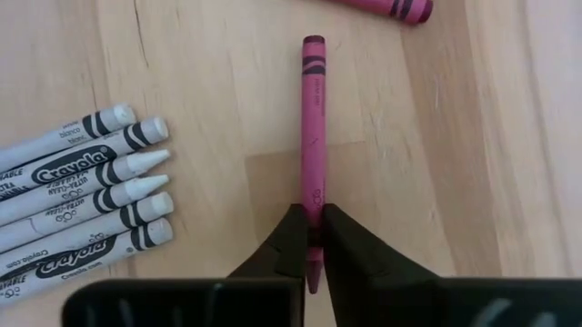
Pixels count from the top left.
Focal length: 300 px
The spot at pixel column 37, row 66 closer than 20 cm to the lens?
yes
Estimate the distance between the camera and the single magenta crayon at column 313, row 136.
The single magenta crayon at column 313, row 136 sits about 9.6 cm away.
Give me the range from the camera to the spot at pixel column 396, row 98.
Roughly 10.5 cm from the viewpoint.
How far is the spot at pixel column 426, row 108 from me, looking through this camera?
About 10.5 cm.
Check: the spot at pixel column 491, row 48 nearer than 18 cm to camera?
yes
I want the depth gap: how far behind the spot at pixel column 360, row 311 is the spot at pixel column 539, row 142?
Around 4.0 cm deeper.
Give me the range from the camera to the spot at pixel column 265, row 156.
About 10.4 cm from the camera.
